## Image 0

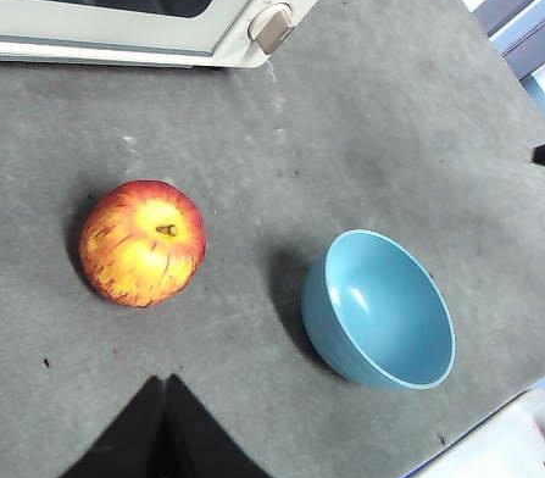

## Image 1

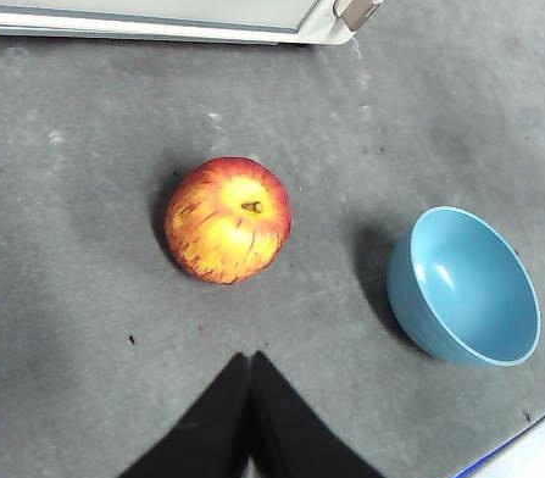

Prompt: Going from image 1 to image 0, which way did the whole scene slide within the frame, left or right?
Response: left

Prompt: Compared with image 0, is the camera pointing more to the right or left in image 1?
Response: left

